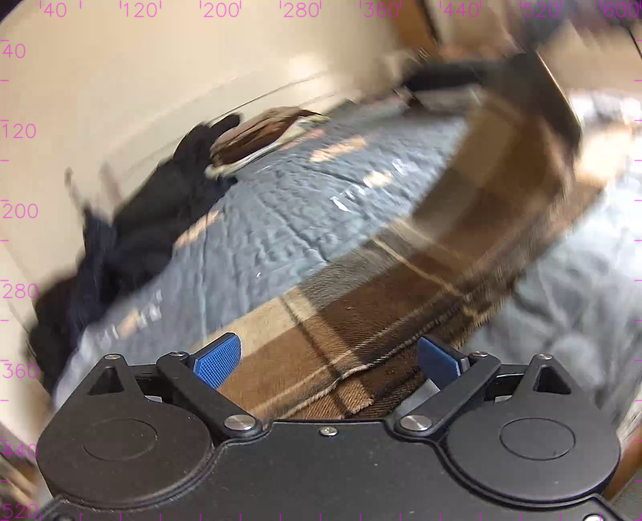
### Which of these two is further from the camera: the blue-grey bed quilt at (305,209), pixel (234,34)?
pixel (234,34)

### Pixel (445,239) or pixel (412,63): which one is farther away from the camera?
pixel (412,63)

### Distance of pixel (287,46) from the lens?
162.3 cm

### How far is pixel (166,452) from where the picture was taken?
4.3 cm

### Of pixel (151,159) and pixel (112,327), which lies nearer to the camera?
pixel (112,327)

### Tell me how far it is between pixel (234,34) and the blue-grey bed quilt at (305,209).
175.0 cm

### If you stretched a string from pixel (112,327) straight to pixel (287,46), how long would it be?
195.1 cm

